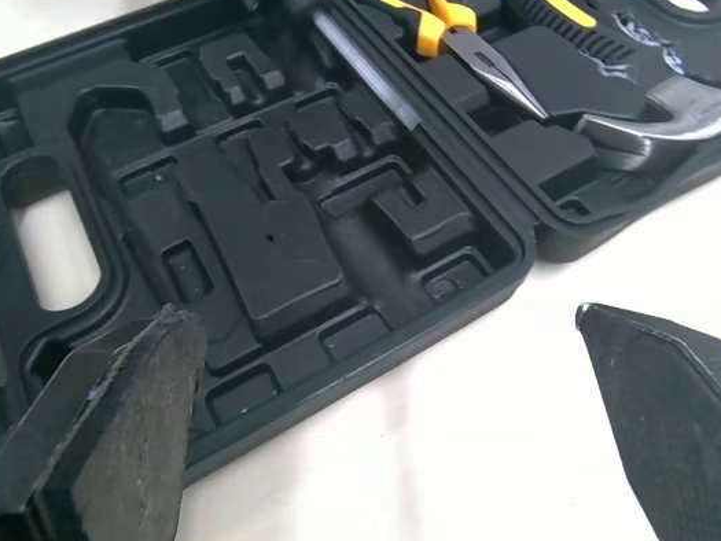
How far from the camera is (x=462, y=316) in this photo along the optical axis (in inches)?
7.63

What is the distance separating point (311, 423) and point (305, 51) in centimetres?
17.9

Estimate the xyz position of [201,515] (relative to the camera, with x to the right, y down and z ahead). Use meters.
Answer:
(-0.053, 0.082, 0.180)

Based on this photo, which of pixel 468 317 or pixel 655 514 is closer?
pixel 655 514

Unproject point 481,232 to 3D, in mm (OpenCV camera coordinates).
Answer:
(47, -15, 215)

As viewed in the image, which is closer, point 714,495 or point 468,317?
point 714,495

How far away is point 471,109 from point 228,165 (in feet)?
0.373

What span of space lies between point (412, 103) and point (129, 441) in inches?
8.18

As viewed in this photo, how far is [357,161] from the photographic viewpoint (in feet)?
0.782

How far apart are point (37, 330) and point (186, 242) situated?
0.064 m

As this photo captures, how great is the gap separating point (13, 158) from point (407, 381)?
0.633 ft

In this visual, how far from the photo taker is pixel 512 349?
20.6 cm

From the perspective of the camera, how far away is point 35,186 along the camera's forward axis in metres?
0.240

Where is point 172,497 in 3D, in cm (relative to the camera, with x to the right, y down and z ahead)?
(-2.8, 3.4, 8.0)

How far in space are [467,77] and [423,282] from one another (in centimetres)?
10.7

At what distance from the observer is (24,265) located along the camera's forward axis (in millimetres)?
209

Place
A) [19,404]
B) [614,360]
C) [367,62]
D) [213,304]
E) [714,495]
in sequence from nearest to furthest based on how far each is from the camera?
1. [714,495]
2. [614,360]
3. [19,404]
4. [213,304]
5. [367,62]

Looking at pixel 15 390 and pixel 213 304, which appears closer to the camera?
pixel 15 390

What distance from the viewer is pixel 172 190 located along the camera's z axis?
0.241 metres

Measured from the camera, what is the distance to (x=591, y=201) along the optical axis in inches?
8.82

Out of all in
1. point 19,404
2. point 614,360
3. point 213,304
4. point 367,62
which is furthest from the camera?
point 367,62

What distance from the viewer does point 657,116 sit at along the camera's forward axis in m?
0.243

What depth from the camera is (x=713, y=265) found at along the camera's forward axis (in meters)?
0.222
